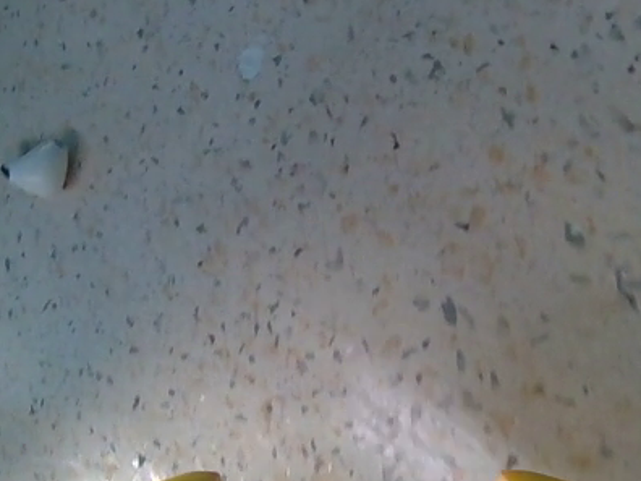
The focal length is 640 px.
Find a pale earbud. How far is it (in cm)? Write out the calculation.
Position in the image: (39, 172)
Edges: (17, 186), (69, 157)
Size in pixels = sqrt((69 - 17)^2 + (186 - 157)^2) = 60 px
True size ≈ 1.6 cm
Distance = focal length * true size / size in pixels = 640 * 1.6 / 60 = 17.1 cm
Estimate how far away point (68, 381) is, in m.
0.188
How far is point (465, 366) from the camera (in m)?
0.117
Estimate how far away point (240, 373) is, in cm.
14.9
